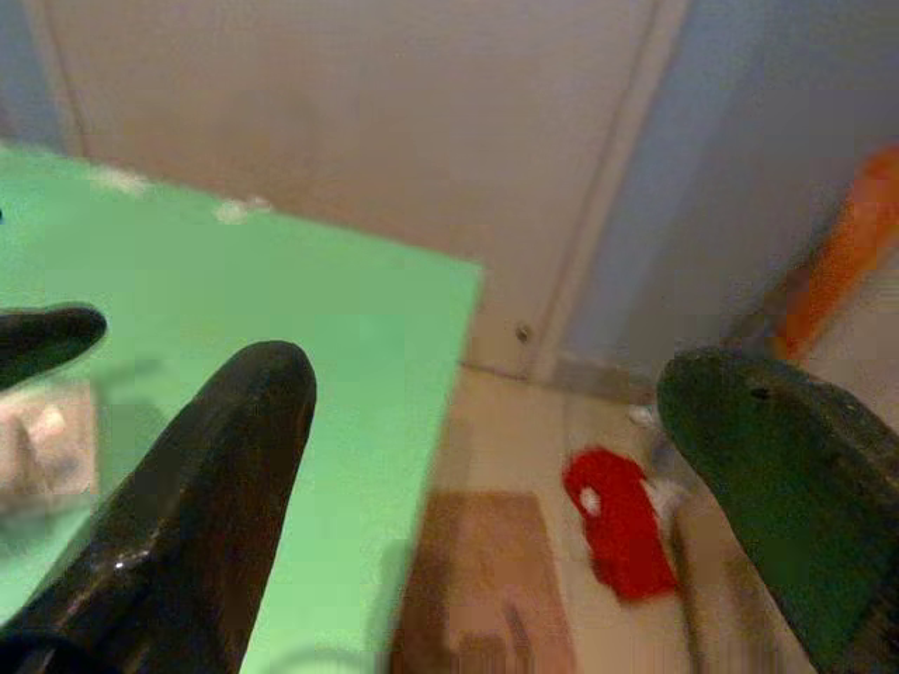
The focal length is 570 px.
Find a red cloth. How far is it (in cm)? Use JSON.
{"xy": [622, 537], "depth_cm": 89.7}
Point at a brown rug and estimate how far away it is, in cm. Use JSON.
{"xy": [482, 604], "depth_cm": 83.7}
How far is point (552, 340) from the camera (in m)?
1.079
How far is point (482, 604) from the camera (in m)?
0.837
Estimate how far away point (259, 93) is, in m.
0.909
